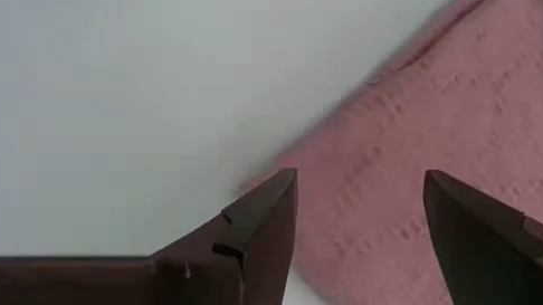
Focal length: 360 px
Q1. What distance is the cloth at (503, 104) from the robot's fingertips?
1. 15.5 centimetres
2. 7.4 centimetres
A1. 1.

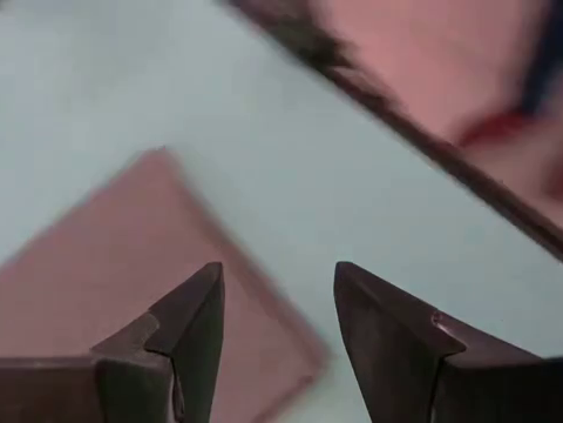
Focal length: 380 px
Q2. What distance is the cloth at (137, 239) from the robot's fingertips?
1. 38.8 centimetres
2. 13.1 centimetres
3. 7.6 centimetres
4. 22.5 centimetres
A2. 4.

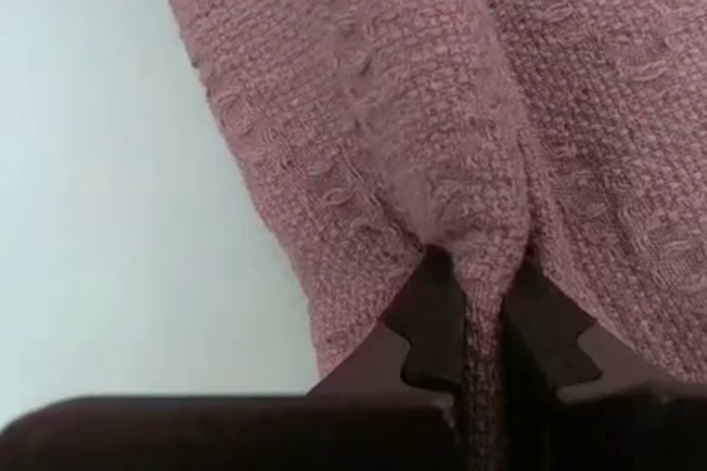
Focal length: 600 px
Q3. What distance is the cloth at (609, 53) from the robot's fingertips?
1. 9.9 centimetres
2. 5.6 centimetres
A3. 2.

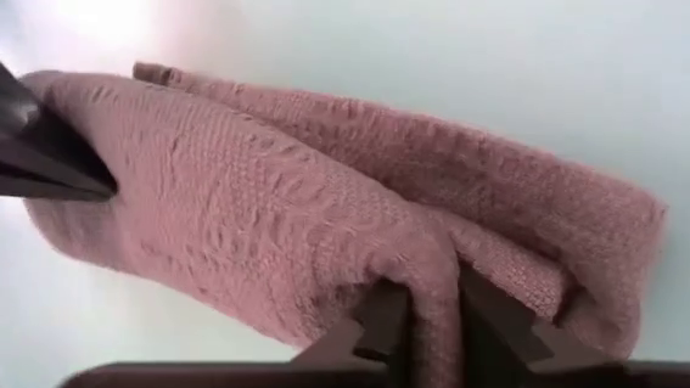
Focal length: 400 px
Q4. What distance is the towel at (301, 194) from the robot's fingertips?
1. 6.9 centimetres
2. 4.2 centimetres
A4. 2.

